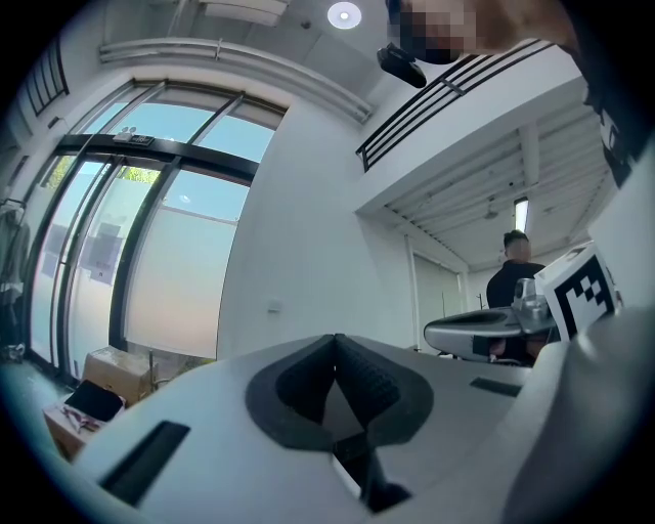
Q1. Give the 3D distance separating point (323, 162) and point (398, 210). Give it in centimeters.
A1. 127

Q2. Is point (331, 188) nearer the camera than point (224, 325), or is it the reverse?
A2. point (224, 325)

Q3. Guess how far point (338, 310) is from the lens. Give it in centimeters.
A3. 132

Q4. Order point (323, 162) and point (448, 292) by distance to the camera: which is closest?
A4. point (323, 162)

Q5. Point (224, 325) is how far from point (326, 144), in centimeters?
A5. 238

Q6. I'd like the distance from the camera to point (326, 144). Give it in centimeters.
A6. 187

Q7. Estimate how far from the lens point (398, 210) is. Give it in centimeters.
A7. 214

